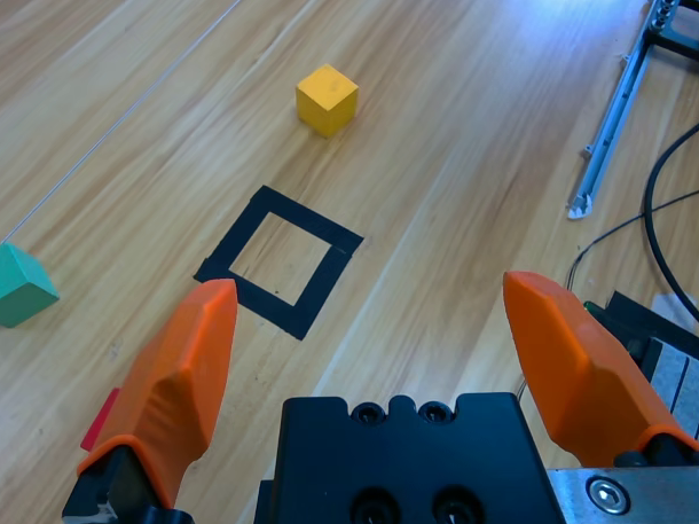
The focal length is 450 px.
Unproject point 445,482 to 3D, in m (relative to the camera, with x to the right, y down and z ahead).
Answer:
(0.014, 0.033, 0.067)

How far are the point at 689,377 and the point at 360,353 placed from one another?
0.794 ft

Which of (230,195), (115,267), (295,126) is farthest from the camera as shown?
(295,126)

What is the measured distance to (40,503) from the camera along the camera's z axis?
29.4 cm

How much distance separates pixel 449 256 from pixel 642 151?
0.229 meters

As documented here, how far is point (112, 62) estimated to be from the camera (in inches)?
17.62

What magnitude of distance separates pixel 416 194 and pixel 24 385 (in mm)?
343

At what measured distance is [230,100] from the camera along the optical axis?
1.428 ft

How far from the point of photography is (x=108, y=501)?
6.8 cm

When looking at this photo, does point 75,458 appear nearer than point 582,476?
No

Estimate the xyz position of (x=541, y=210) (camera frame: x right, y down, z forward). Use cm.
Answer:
(17.1, -4.6, 40.4)

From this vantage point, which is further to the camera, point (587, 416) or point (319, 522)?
point (587, 416)

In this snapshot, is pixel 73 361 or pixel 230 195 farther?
pixel 230 195

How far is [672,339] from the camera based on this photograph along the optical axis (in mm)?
360

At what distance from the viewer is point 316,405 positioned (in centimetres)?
8.1

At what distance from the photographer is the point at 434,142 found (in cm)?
42.7

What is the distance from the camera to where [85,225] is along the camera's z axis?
376 millimetres

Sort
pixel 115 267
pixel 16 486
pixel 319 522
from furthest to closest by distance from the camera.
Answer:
pixel 115 267, pixel 16 486, pixel 319 522

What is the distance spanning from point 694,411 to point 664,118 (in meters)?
0.292

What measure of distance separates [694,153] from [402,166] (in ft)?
0.943

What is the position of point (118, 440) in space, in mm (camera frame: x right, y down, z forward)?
(-40, 31, 77)

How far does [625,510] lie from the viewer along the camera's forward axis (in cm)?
6.6

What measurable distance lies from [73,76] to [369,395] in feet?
1.361
